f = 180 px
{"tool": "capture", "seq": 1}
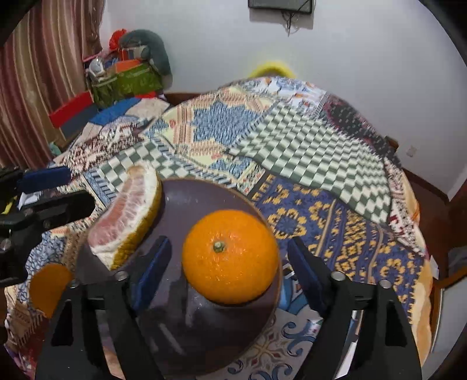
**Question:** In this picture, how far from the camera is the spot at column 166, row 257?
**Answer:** Around 9.9 cm.

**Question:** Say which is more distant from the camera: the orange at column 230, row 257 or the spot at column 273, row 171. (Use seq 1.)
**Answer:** The spot at column 273, row 171.

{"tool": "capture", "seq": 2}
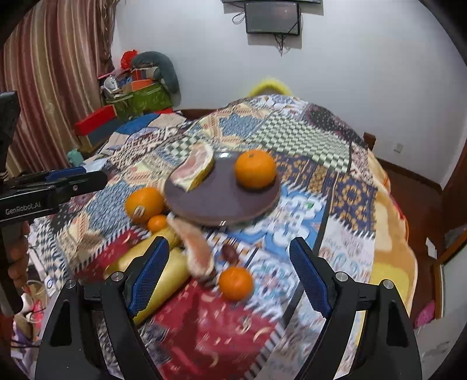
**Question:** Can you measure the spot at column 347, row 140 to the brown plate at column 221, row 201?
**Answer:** Around 44.3 cm.

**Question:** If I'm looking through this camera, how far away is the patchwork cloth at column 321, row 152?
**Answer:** Around 37.1 cm.

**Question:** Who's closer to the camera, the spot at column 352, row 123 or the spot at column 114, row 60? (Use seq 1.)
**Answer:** The spot at column 352, row 123.

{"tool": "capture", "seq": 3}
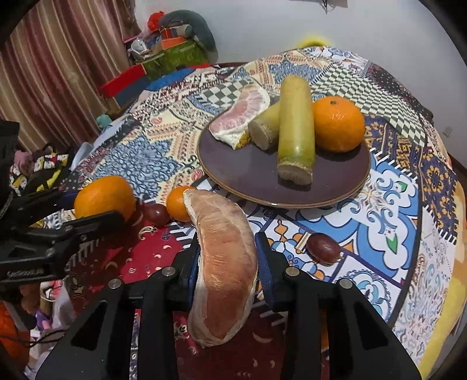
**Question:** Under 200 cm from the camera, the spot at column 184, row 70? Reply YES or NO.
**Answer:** YES.

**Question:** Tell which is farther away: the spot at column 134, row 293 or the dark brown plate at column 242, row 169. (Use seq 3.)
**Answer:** The dark brown plate at column 242, row 169.

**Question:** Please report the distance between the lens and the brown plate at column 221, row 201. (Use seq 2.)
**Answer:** Around 28.0 cm.

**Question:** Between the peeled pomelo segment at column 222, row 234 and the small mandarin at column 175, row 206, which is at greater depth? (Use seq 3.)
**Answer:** The small mandarin.

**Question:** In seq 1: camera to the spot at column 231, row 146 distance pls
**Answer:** Around 27.6 cm.

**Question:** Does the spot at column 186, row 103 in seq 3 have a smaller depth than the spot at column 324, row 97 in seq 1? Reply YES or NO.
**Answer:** YES.

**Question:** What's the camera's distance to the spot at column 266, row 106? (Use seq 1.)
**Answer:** Around 33.2 cm.

